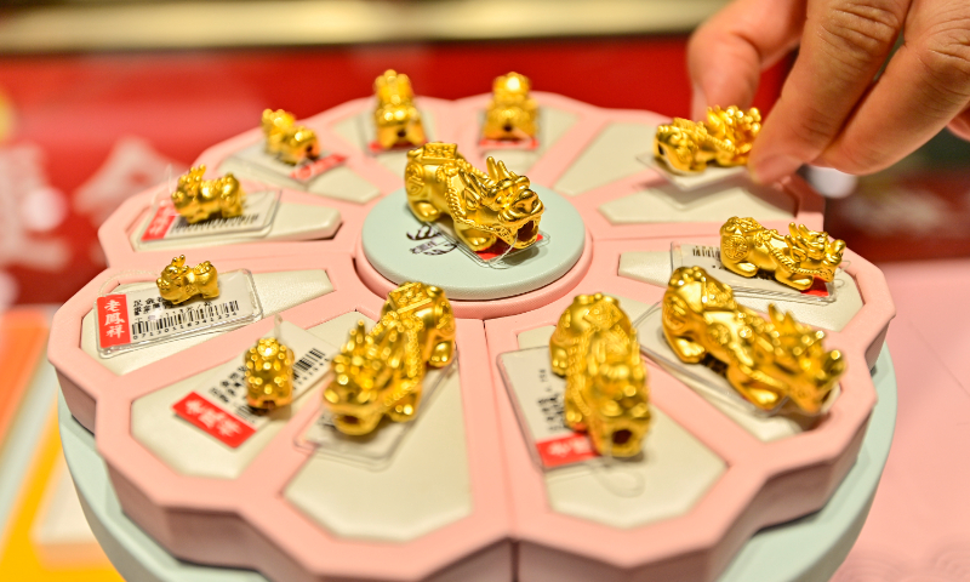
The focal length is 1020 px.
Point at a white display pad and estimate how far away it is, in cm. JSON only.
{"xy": [266, 289], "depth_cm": 23.6}
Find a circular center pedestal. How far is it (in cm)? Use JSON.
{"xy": [457, 263], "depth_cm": 23.5}
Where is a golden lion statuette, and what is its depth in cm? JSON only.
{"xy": [748, 344], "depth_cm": 19.9}
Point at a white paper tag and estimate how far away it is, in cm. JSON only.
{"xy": [232, 389], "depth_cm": 20.6}
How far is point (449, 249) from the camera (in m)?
0.240
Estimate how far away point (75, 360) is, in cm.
21.3
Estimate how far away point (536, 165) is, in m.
0.285
